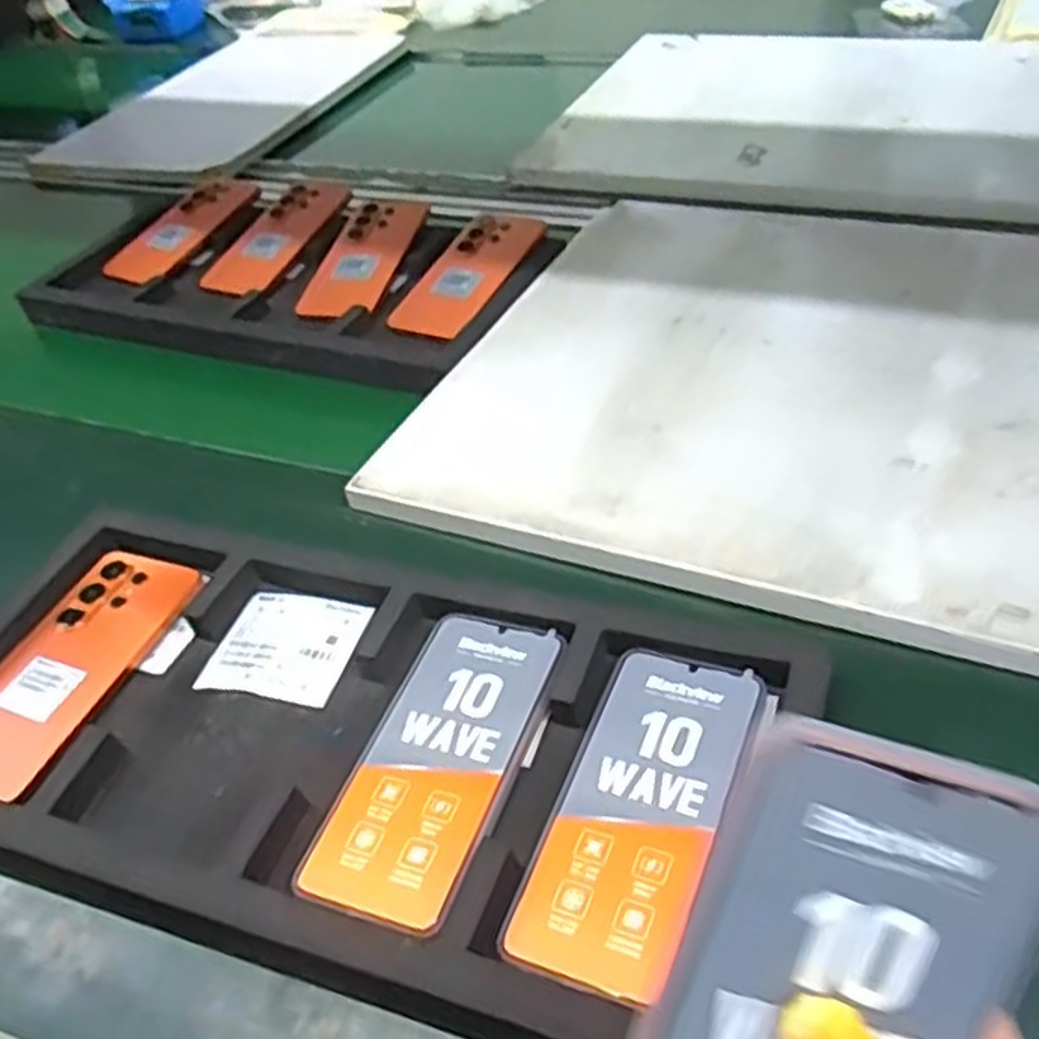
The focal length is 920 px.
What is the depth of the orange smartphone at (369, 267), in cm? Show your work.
Edge pixels: (398, 201), (327, 320)
Actual size across the view ≈ 12.9 cm
Apparent size = √((398 - 327)² + (320 - 201)²) = 139 px
Depth = focal length · actual size / apparent size = 920 · 12.9 / 139 = 85.4 cm
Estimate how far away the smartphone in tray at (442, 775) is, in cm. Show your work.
Edge pixels: (500, 625), (358, 917)
Actual size across the view ≈ 16.5 cm
Apparent size = √((500 - 358)² + (917 - 625)²) = 325 px
Depth = focal length · actual size / apparent size = 920 · 16.5 / 325 = 46.7 cm
